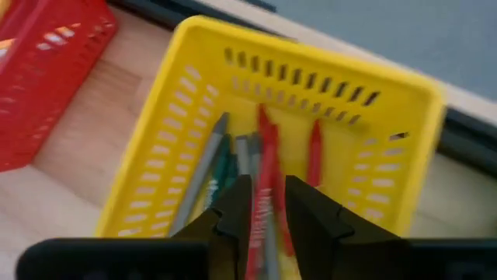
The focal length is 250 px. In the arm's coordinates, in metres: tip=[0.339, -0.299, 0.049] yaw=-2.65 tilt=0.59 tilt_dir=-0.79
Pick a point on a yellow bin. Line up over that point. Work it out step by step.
Yellow bin: at (234, 67)
Spot straight below the gripper: (276, 186)
Offset right in the picture ≈ -0.020 m
Offset up in the picture ≈ 0.062 m
Picture right, in the arm's axes = (cos(yaw), sin(yaw)) = (cos(-2.65), sin(-2.65)) = (-0.882, -0.472)
Picture up, in the arm's axes = (-sin(yaw), cos(yaw)) = (0.472, -0.882)
Move = offset right · picture right + offset up · picture up = -0.020 · (-0.882, -0.472) + 0.062 · (0.472, -0.882) = (0.047, -0.045) m
Target = tip + move = (0.339, -0.299) + (0.047, -0.045) = (0.386, -0.344) m
Distance to move = √(0.047² + (-0.045)²) = 0.065 m
Lined up to begin with (within 0.02 m)? 0.065 ≥ 0.02, so no
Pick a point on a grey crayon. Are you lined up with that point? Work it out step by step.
Grey crayon: at (204, 163)
Spot straight below the gripper: (276, 186)
Offset right in the picture ≈ -0.044 m
Offset up in the picture ≈ 0.013 m
Picture right, in the arm's axes = (cos(yaw), sin(yaw)) = (cos(-2.65), sin(-2.65)) = (-0.882, -0.472)
Picture up, in the arm's axes = (-sin(yaw), cos(yaw)) = (0.472, -0.882)
Move = offset right · picture right + offset up · picture up = -0.044 · (-0.882, -0.472) + 0.013 · (0.472, -0.882) = (0.045, 0.009) m
Target = tip + move = (0.339, -0.299) + (0.045, 0.009) = (0.384, -0.290) m
Distance to move = √(0.045² + 0.009²) = 0.046 m
Lined up (within 0.02 m)? 0.046 ≥ 0.02, so no
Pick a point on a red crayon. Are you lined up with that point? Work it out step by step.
Red crayon: at (314, 141)
Spot straight below the gripper: (276, 186)
Offset right in the picture ≈ 0.023 m
Offset up in the picture ≈ 0.025 m
Picture right, in the arm's axes = (cos(yaw), sin(yaw)) = (cos(-2.65), sin(-2.65)) = (-0.882, -0.472)
Picture up, in the arm's axes = (-sin(yaw), cos(yaw)) = (0.472, -0.882)
Move = offset right · picture right + offset up · picture up = 0.023 · (-0.882, -0.472) + 0.025 · (0.472, -0.882) = (-0.008, -0.033) m
Target = tip + move = (0.339, -0.299) + (-0.008, -0.033) = (0.331, -0.332) m
Distance to move = √((-0.008)² + (-0.033)²) = 0.034 m
Lined up (within 0.02 m)? 0.034 ≥ 0.02, so no
